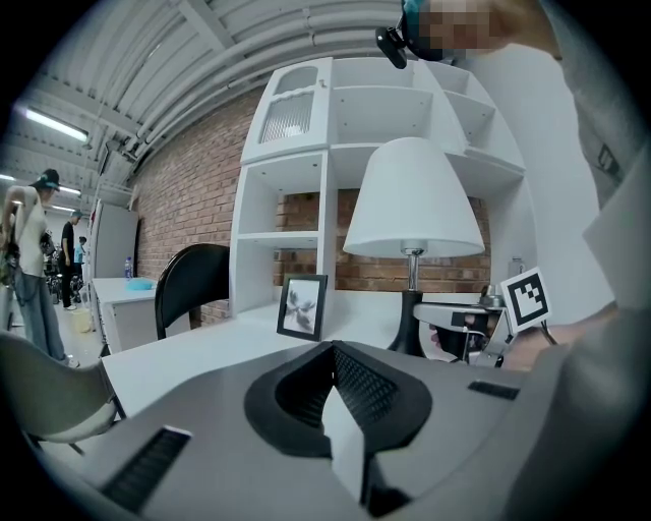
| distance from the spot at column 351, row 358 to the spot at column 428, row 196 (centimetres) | 16.9 |
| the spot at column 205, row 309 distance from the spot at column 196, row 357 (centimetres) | 84.0 |
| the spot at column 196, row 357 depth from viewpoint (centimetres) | 20.2 |
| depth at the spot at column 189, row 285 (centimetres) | 31.6 |
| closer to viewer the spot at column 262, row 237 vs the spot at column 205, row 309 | spot at column 262, row 237 |
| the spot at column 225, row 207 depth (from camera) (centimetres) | 80.5 |
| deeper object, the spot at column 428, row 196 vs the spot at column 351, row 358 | spot at column 428, row 196 |
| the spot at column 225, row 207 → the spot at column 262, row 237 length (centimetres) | 65.5 |
